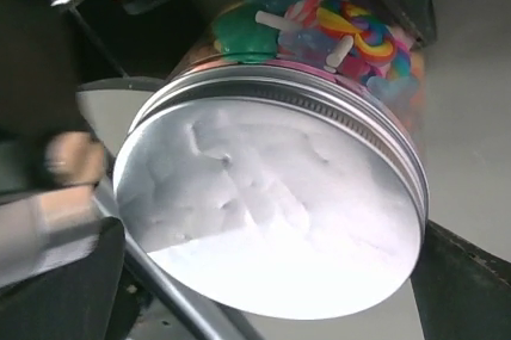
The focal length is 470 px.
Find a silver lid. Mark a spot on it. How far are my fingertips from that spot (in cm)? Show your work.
Where the fingertips would meet: at (263, 225), depth ≈ 14.9 cm
Silver lid: at (271, 187), depth ≈ 11.7 cm
Forward = object depth − fingertip depth = 11.7 − 14.9 = -3.2 cm
Right of the fingertips ≈ 0.3 cm
Down from the fingertips ≈ -1.4 cm
Straight-line distance = √(forward² + right² + down²) = √((-3.2)² + 0.3² + (-1.4)²) = 3.5 cm
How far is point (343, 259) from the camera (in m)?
0.125
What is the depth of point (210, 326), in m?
0.379
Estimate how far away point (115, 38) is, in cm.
15.8
